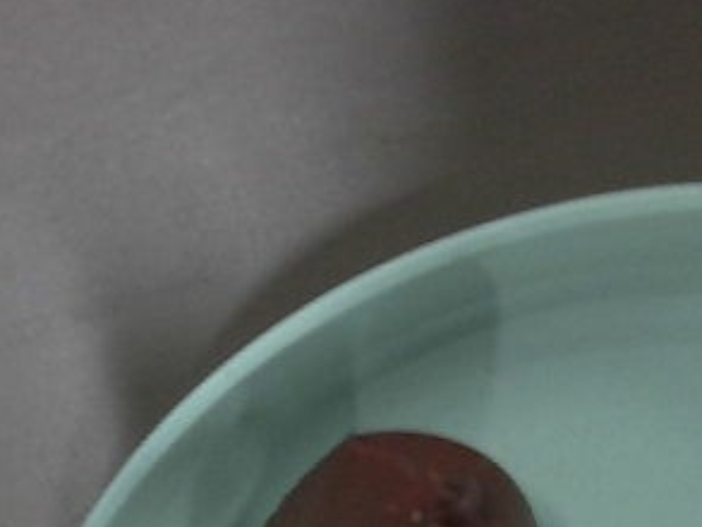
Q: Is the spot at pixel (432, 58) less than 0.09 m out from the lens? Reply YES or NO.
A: NO
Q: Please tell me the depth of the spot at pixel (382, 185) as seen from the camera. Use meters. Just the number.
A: 0.162
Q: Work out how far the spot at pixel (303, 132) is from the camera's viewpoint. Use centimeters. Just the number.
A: 16.1
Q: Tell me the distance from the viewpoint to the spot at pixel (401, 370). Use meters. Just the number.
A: 0.156
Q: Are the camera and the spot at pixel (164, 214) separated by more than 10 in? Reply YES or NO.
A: NO
